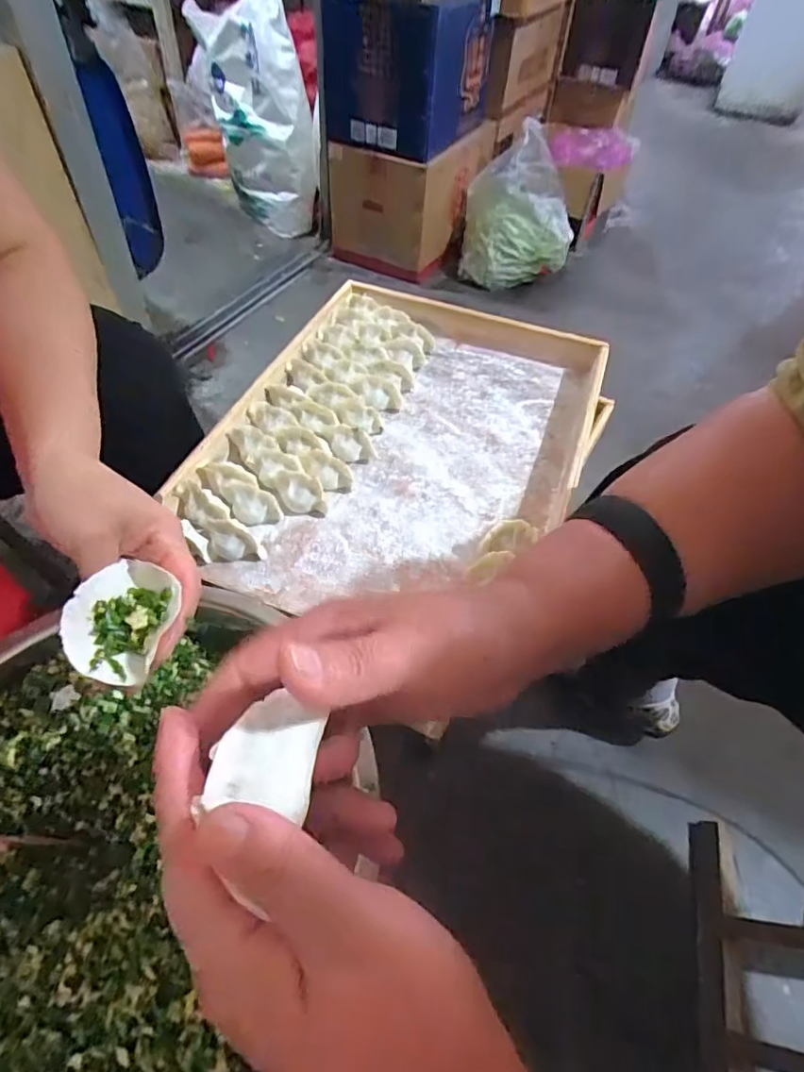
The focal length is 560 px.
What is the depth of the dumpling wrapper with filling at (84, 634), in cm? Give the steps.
Edge pixels: (146, 562), (89, 679)
Actual size ≈ 7.8 cm
Size in the image = sqrt((146 - 89)^2 + (679 - 562)^2) = 130 px
Distance = focal length * actual size / size in the image = 560 * 7.8 / 130 = 33.6 cm
